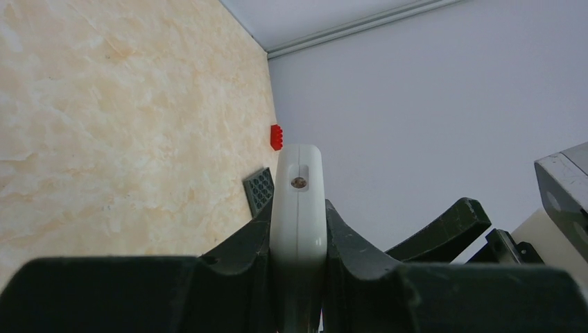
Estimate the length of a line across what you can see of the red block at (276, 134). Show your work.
Physical span ≈ 7.0 cm
Edges: (276, 124), (276, 150)
Apparent span = 150 − 124 = 26 px
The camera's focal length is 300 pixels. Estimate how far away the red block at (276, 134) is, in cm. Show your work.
Depth = focal length × physical span / apparent span = 300 × 7.0 / 26 = 80.8 cm
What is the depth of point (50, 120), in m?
0.270
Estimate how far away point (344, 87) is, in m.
0.891
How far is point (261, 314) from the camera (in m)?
0.075
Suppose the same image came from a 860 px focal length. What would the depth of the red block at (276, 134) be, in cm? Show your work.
Depth = focal length × physical span / apparent span = 860 × 7.0 / 26 = 231.5 cm
